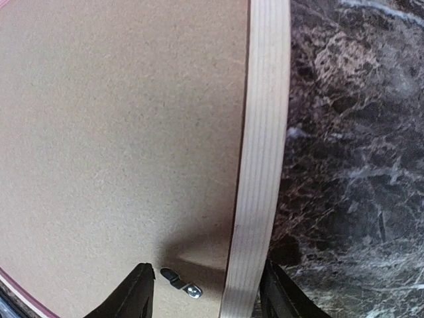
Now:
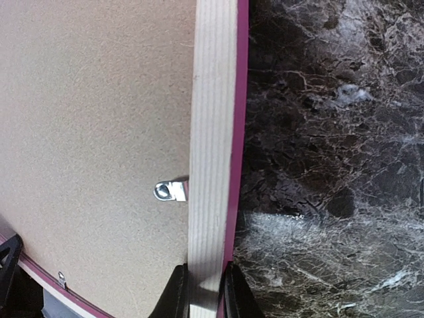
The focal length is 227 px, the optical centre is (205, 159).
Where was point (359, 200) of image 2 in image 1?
[305, 246]
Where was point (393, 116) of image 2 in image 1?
[333, 151]
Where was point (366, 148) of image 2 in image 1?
[305, 190]
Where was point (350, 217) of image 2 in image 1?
[298, 264]
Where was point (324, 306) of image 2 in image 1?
out of view
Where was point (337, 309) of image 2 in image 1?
out of view
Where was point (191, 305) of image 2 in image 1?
on the gripper
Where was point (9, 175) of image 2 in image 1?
out of view
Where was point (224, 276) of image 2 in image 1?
on the gripper
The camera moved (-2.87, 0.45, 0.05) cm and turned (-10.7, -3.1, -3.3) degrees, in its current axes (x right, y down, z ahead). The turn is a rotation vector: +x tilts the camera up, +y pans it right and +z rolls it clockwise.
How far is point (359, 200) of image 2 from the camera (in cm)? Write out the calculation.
Match in image 1: (305, 246)
Lens distortion: too large to triangulate
Depth ≈ 9.7 cm
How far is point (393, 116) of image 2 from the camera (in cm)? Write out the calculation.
Match in image 1: (333, 151)
Lens distortion: too large to triangulate
Depth ≈ 8.0 cm
